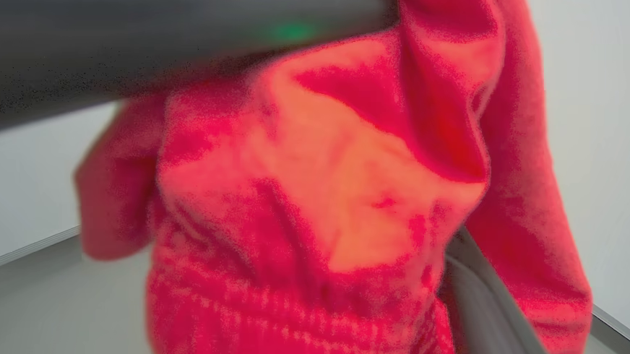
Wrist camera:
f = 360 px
Question: Report the point-to-point distance between point 583,34 and point 78,268.
A) 85.8 cm B) 128.2 cm
Answer: A

Question: Report the point-to-point distance between point 589,57 and point 615,199.
A) 67.9 cm B) 21.8 cm C) 120.0 cm D) 38.4 cm
Answer: B

Question: Report the point-to-point distance between point 95,119 and point 80,269.
A) 26.1 cm B) 14.2 cm
Answer: A

